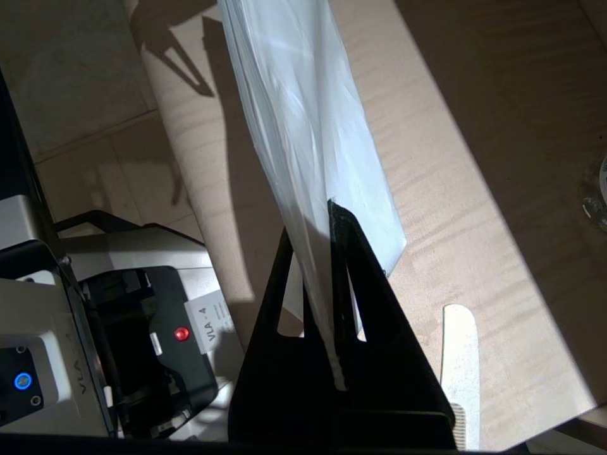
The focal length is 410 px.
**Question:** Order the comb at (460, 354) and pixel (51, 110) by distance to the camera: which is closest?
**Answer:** I'd say the comb at (460, 354).

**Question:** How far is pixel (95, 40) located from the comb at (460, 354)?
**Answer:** The distance is about 1418 mm.

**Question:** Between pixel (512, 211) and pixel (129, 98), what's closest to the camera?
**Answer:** Pixel (512, 211) is closer to the camera.

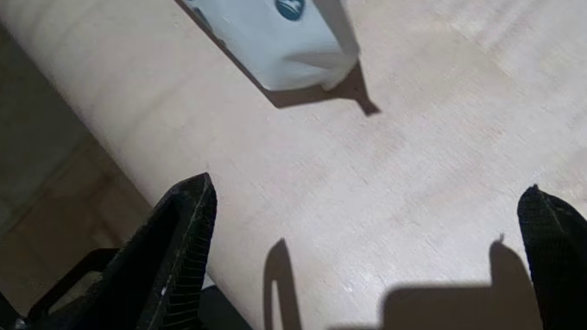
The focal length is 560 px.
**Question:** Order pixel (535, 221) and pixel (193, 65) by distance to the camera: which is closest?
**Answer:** I'd say pixel (535, 221).

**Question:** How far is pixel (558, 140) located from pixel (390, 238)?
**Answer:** The distance is about 66 mm.

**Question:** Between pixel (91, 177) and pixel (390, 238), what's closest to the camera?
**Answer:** Pixel (390, 238) is closer to the camera.

